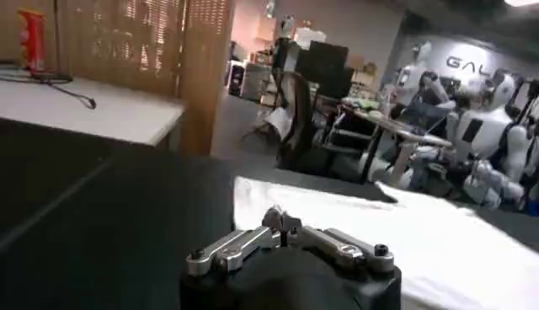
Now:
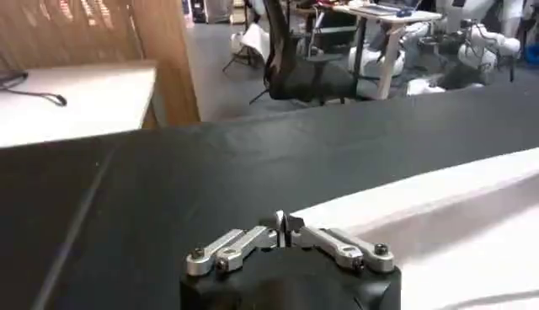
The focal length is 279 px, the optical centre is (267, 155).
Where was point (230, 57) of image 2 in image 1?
[251, 129]
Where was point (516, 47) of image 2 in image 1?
[520, 192]
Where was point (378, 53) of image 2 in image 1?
[388, 164]
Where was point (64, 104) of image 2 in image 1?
[93, 107]
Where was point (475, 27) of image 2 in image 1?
[481, 162]
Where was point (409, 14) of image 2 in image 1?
[422, 134]
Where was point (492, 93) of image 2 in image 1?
[495, 213]
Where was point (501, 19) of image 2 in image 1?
[505, 166]
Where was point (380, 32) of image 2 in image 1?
[393, 147]
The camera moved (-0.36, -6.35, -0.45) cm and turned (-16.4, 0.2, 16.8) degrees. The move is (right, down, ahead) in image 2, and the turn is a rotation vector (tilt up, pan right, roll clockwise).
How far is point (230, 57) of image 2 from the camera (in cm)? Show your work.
Match in image 1: (251, 129)
Lens distortion: small
With the camera's turn undone = (251, 129) rotated by (16.4, -0.2, -16.8) degrees = (229, 52)
Parallax in y = 52 - 57 = -5 px, too small to triangulate
Depth: about 389.1 cm
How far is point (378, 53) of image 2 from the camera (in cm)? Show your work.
Match in image 1: (388, 164)
Lens distortion: small
With the camera's turn undone = (388, 164) rotated by (16.4, -0.2, -16.8) degrees = (378, 46)
Parallax in y = 46 - 53 = -7 px, too small to triangulate
Depth: about 290.4 cm
